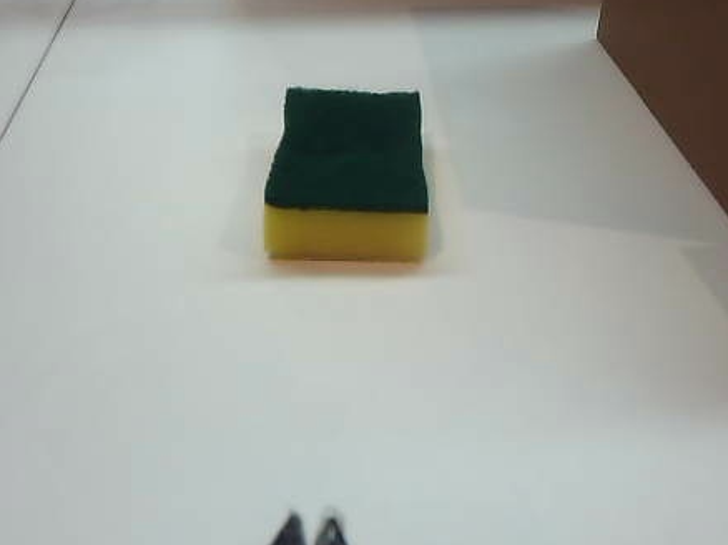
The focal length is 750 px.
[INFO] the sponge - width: 7 centimeters
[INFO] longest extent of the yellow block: 7 centimeters
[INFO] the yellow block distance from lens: 32 centimeters
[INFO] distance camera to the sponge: 32 centimeters
